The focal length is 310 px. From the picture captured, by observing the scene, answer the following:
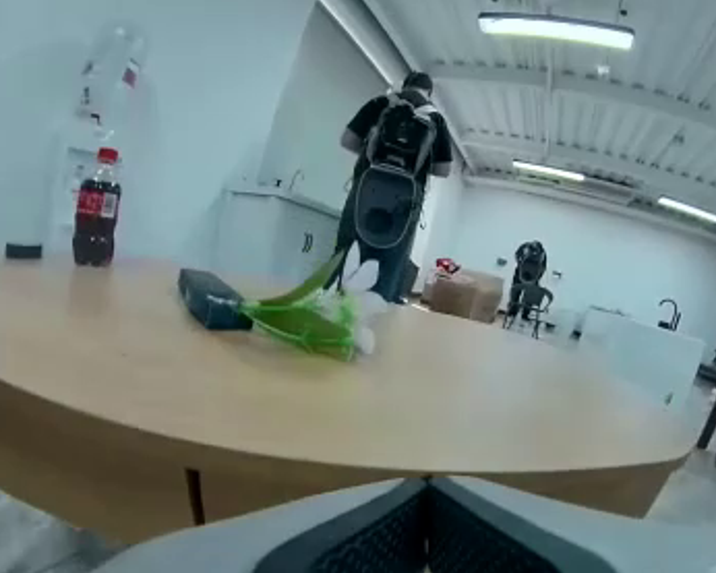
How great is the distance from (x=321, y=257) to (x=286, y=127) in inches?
43.77

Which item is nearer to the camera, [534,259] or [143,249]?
[143,249]

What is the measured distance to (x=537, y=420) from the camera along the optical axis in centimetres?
19.0

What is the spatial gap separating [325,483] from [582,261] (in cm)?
565.8

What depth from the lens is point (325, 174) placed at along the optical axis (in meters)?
2.984

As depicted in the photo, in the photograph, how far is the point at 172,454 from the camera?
0.123 metres

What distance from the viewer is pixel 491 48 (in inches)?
107.89

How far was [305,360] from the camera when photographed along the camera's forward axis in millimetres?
236

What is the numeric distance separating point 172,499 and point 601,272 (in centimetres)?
575.3

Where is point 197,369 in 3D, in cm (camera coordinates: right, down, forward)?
(-10.1, 4.9, 18.7)

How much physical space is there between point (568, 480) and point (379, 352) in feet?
0.638

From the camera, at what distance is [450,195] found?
17.423ft

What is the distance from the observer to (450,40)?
285.7 cm

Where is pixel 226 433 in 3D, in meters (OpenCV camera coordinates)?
(-0.062, 0.064, 0.132)

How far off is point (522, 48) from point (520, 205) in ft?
9.484

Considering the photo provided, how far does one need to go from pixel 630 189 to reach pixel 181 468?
5928mm

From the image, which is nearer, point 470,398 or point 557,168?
point 470,398

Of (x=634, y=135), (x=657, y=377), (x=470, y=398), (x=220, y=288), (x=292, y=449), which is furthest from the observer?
(x=634, y=135)

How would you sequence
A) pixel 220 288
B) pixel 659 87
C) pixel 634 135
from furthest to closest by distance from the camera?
pixel 634 135
pixel 659 87
pixel 220 288

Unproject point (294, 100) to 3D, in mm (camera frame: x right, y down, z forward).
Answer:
(-548, -1493, 2417)

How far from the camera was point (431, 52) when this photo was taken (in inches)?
125.57

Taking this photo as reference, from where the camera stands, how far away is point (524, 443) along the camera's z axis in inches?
6.15

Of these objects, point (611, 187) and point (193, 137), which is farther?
point (611, 187)
